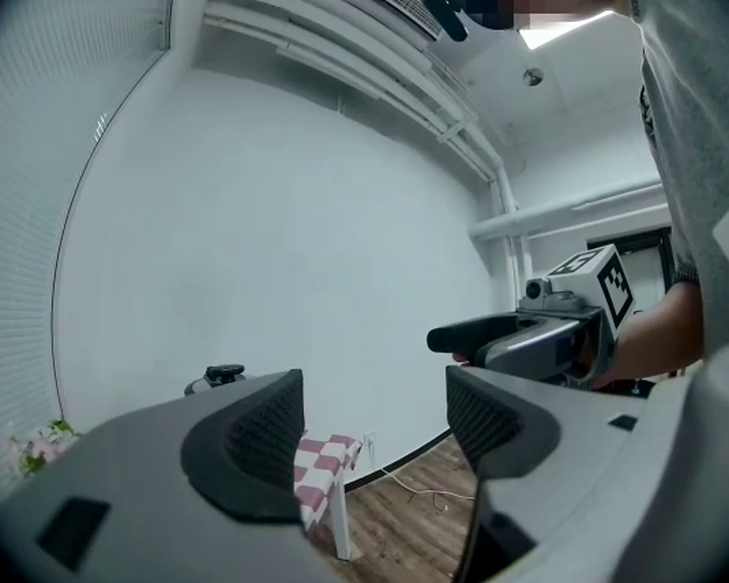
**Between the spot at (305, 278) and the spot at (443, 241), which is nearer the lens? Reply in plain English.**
That would be the spot at (305, 278).

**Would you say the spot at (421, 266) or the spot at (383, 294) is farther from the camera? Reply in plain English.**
Looks like the spot at (421, 266).

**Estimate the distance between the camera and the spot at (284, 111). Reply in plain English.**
Roughly 0.96 metres.

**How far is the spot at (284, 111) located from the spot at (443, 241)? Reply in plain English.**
1.58 metres or so.

